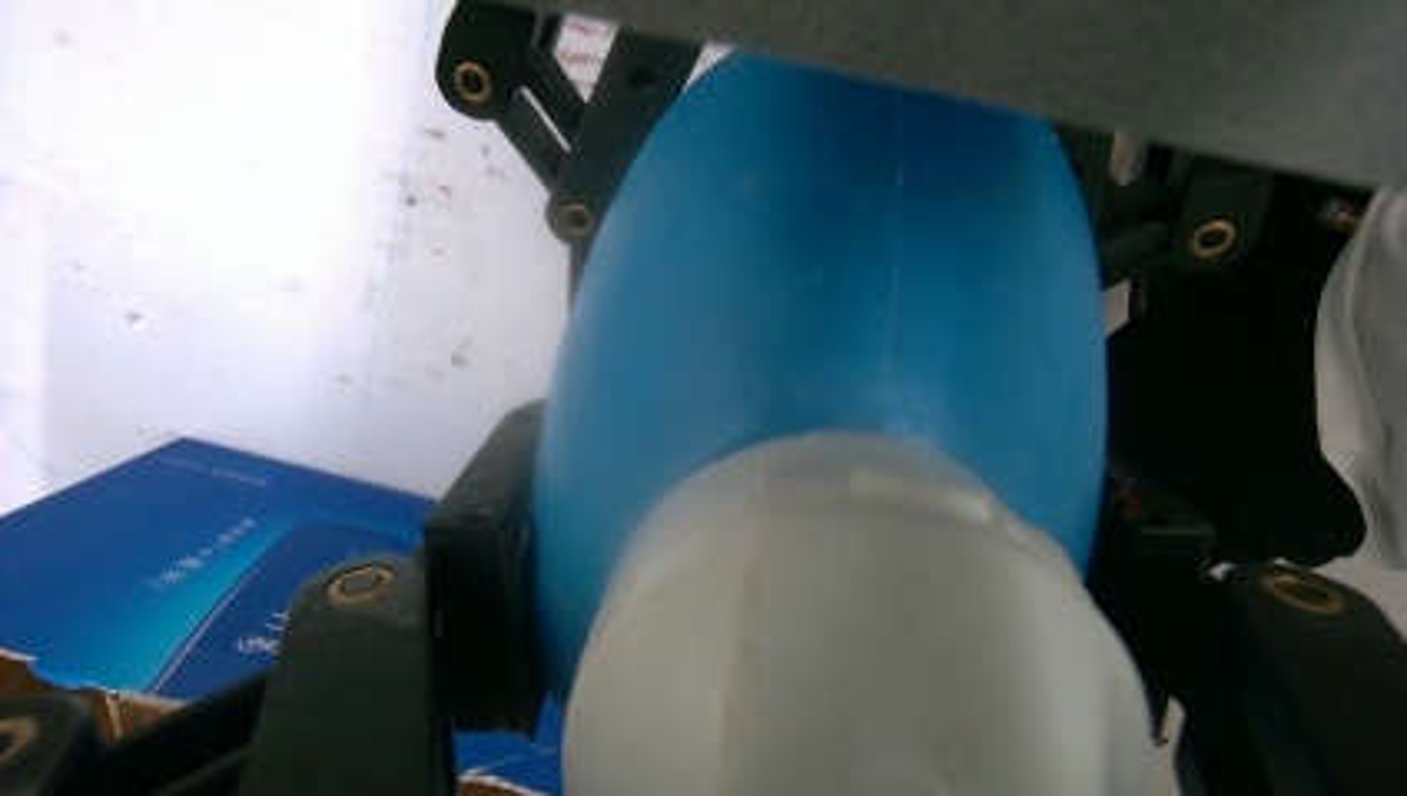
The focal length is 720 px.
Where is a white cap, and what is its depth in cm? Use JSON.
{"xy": [847, 648], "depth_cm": 4.9}
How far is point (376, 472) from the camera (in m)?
0.37
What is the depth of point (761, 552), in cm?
5.3
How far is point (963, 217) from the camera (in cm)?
6.6
